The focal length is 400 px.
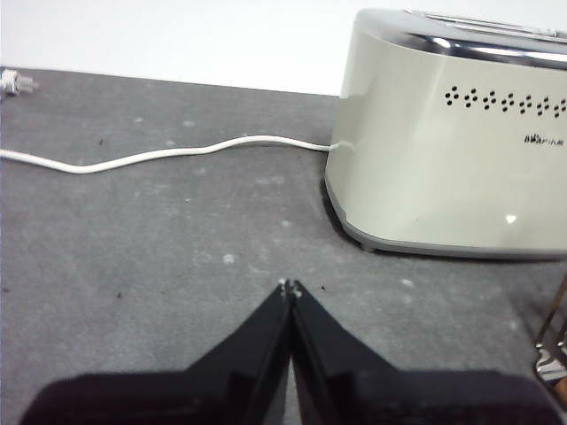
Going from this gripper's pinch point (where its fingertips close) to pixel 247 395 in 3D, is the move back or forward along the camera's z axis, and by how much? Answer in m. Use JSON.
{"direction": "back", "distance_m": 0.065}

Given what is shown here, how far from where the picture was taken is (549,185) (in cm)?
31.0

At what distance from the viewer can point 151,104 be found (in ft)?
1.912

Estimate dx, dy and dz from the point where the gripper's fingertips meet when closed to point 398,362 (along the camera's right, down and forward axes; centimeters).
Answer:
(7.0, 7.0, 12.7)

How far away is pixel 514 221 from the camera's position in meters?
0.327

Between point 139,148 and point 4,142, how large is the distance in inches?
5.36

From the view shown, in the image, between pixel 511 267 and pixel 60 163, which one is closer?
pixel 511 267

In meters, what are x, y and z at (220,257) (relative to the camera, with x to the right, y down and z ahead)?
(-0.056, 0.036, 0.323)

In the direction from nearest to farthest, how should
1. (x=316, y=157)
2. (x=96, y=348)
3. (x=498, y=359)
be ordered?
(x=96, y=348) → (x=498, y=359) → (x=316, y=157)

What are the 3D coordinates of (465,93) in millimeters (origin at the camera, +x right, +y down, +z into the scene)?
(115, -79, 266)

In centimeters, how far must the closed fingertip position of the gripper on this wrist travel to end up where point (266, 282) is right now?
17.6

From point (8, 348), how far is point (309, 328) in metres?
0.221

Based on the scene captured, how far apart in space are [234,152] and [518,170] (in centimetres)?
30.5

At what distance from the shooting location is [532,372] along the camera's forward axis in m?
0.268

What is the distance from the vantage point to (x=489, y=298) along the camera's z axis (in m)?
0.324

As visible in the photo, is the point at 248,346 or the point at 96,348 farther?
the point at 96,348

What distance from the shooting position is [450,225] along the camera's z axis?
12.80 inches

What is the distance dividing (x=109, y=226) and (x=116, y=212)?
0.021 meters

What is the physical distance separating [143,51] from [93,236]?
44.9 cm

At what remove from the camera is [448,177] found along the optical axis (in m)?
0.300

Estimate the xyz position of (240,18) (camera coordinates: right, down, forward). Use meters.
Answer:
(-0.081, -0.317, 0.657)

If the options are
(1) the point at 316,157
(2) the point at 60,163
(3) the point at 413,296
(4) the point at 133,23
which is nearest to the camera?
(3) the point at 413,296

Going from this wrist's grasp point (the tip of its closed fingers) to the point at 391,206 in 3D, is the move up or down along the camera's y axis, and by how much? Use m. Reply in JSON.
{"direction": "up", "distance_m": 0.032}

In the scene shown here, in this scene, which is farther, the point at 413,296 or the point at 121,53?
the point at 121,53

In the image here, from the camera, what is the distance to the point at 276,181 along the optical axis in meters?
0.442

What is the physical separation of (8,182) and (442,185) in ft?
1.243

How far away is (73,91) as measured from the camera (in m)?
0.588
